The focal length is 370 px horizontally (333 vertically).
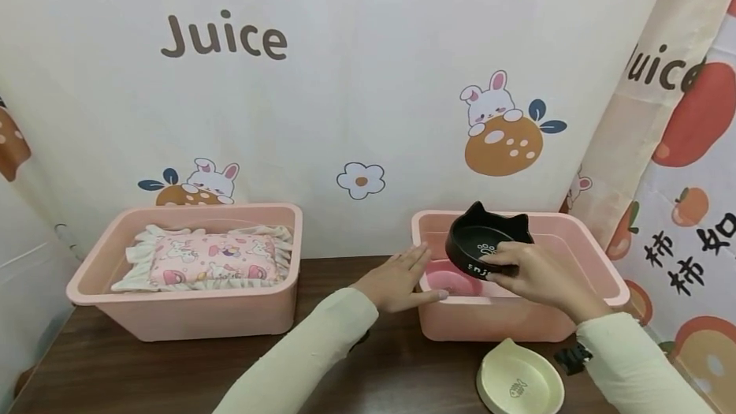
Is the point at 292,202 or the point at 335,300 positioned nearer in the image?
the point at 335,300

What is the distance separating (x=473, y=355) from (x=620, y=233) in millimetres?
346

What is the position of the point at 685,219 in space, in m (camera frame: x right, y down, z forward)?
(0.436, 0.019, 0.492)

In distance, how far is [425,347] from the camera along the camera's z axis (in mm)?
637

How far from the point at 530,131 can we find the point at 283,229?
1.587 feet

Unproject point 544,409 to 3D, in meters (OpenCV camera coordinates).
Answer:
(0.274, 0.351, 0.544)

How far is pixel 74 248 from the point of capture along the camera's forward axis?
741 millimetres

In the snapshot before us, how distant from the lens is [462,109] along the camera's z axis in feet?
1.922

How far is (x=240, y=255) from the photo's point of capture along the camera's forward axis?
60.1 cm

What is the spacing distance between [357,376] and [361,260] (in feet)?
0.939

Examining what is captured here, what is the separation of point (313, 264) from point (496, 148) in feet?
1.465

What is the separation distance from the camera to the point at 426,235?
2.221ft

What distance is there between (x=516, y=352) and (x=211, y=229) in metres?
0.604

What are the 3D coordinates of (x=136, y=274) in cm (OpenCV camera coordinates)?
(-34.9, 11.4, 55.5)

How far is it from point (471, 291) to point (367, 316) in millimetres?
367

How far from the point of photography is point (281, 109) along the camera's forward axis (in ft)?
1.884

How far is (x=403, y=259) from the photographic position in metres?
0.574

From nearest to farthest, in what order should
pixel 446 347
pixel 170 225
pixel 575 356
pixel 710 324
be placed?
pixel 575 356, pixel 710 324, pixel 446 347, pixel 170 225

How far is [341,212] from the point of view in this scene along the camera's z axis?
0.699 m

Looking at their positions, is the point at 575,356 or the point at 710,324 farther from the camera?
the point at 710,324

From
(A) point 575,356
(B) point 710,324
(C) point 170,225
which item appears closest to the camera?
(A) point 575,356

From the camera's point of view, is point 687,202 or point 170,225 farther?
point 170,225

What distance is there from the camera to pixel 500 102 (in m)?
0.588
